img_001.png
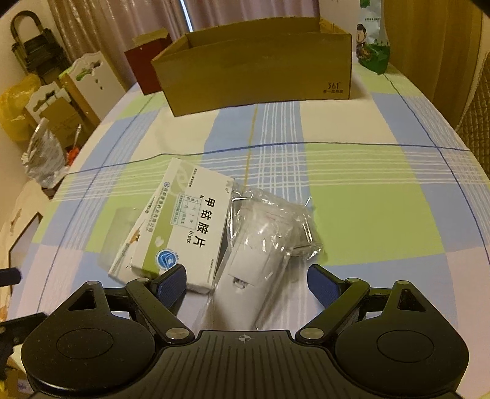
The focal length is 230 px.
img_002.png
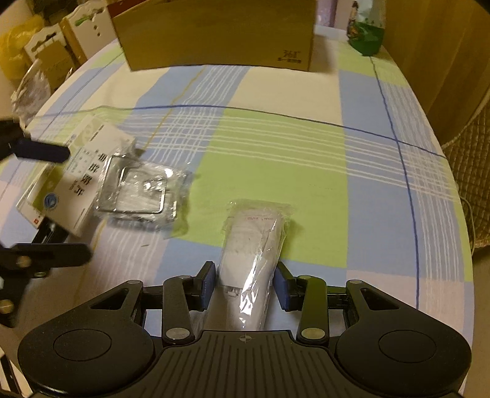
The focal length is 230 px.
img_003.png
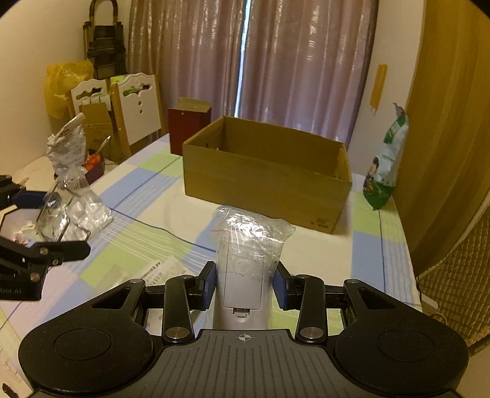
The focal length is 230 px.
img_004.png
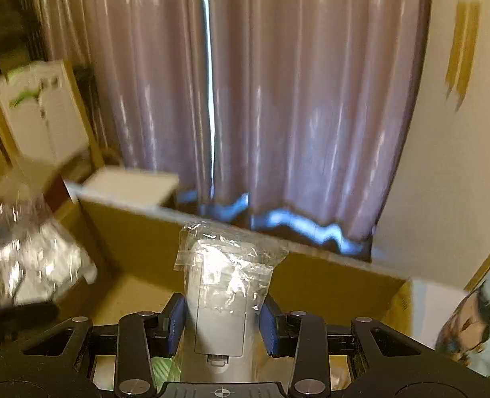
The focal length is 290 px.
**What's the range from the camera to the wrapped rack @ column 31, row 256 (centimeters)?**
14.7

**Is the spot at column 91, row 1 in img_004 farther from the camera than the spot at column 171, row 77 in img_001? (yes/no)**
Yes.

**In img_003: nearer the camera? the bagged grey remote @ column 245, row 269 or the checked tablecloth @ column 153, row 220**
bagged grey remote

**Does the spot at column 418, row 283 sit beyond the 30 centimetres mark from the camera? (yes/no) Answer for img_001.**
No.

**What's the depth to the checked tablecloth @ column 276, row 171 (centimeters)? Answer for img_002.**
22.0

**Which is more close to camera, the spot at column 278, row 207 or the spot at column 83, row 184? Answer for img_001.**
spot at column 278, row 207

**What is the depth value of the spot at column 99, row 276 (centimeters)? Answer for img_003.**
31.8

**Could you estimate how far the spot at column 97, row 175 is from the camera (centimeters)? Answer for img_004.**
115.0

